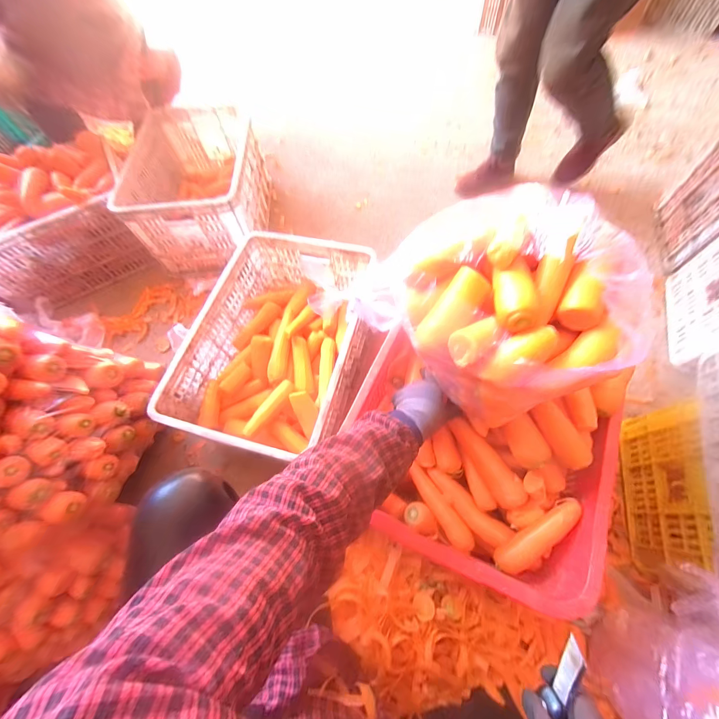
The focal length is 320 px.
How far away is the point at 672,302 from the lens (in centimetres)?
94.1

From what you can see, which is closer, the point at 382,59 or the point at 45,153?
the point at 45,153

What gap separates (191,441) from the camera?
2.802 ft

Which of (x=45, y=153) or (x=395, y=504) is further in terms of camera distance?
(x=45, y=153)

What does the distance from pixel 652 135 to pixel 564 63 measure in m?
0.974

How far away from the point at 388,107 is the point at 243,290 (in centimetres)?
145.5

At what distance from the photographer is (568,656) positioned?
296 millimetres

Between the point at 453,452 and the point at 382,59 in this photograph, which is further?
the point at 382,59

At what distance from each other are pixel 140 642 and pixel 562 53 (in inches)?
47.05

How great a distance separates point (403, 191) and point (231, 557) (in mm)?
1336

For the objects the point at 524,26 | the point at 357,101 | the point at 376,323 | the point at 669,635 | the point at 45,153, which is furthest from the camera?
the point at 357,101

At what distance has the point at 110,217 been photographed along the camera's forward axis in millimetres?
1007

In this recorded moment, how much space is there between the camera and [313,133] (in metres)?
1.494

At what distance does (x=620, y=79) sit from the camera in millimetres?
1521

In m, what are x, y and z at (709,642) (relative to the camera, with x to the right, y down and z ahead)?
(0.487, 0.394, 0.441)

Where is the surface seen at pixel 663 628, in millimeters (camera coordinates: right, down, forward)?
(494, 438, 517)

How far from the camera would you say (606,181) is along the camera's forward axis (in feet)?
3.952

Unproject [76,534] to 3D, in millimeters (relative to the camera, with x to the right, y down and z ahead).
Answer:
(-534, 329, 598)

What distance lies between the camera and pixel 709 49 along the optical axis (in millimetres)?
1615

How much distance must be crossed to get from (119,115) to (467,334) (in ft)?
5.063

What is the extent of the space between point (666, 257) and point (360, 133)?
132.3cm

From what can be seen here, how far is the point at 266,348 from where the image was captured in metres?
0.788

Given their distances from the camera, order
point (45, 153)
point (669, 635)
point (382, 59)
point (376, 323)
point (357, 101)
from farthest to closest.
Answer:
1. point (382, 59)
2. point (357, 101)
3. point (45, 153)
4. point (669, 635)
5. point (376, 323)
